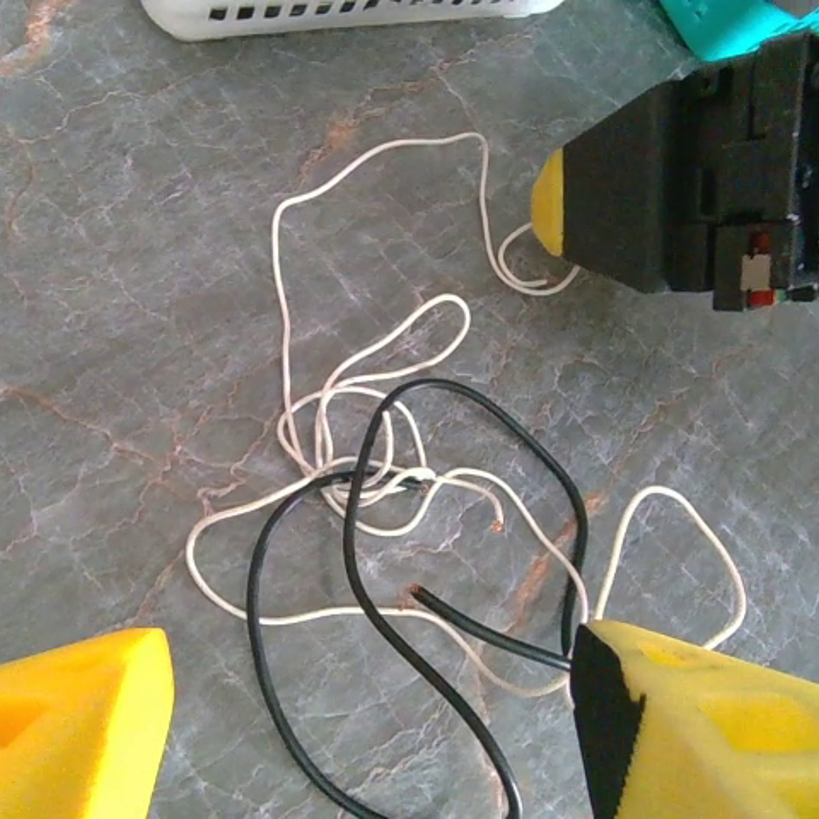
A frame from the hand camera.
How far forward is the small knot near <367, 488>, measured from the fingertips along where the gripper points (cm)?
approx. 10.9 centimeters

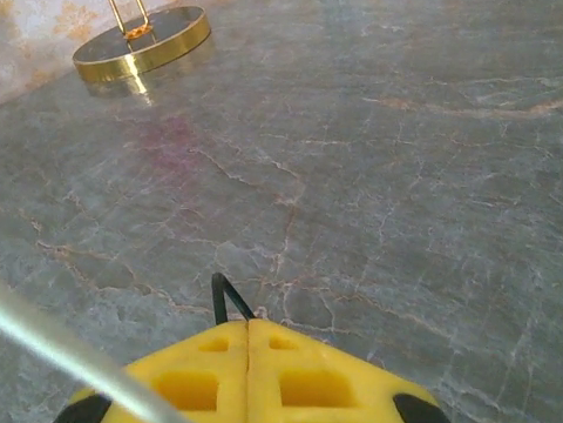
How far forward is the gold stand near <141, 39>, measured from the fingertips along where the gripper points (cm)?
approx. 42.4 centimeters

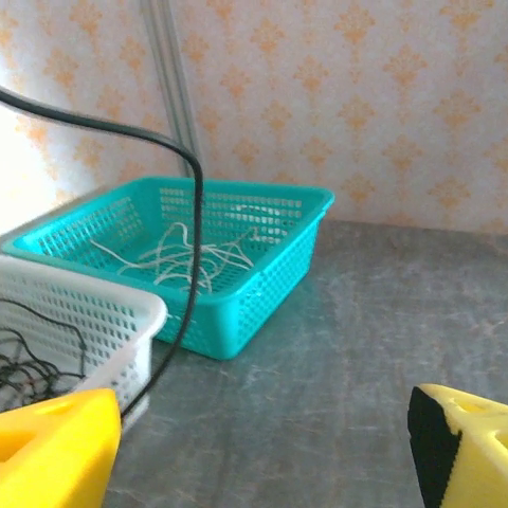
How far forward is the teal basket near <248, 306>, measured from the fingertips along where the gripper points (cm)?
approx. 27.6 centimeters

